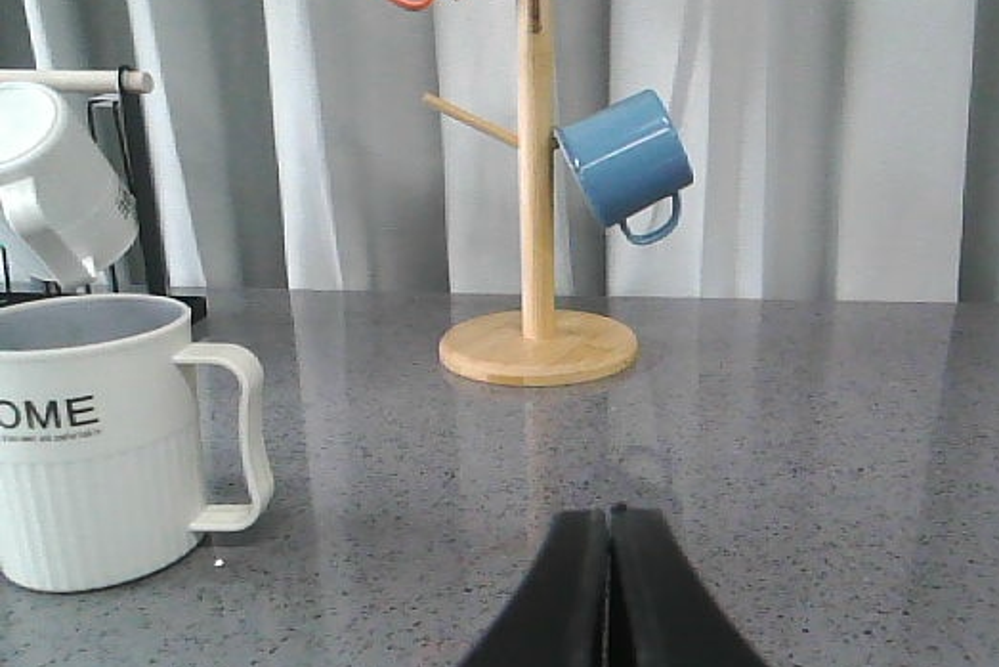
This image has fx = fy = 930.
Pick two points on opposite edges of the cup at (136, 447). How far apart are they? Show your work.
Physical span ≈ 11.5 cm
Edges: (136, 295), (136, 576)
Span in the image = 576 − 295 = 281 px
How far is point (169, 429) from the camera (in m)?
0.36
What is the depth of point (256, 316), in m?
0.70
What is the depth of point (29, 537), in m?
0.34
